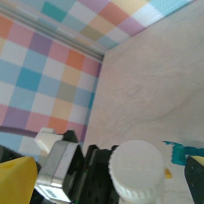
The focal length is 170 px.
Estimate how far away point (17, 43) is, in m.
0.721
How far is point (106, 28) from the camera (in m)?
0.702
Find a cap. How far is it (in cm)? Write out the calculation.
Location: (136, 167)
Endpoints: (109, 172), (164, 172)
Size in pixels = 164 - 109 = 55 px
Physical size: about 4.0 cm
Depth = focal length * physical size / size in pixels = 170 * 4.0 / 55 = 12.4 cm
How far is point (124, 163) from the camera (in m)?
0.128
